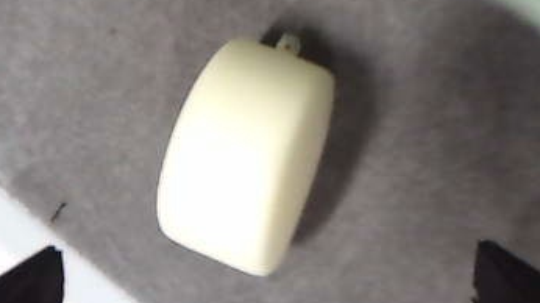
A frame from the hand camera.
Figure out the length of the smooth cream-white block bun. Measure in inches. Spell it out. three inches
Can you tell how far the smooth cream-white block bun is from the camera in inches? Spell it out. seven inches
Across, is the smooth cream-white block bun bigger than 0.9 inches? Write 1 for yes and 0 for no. 1
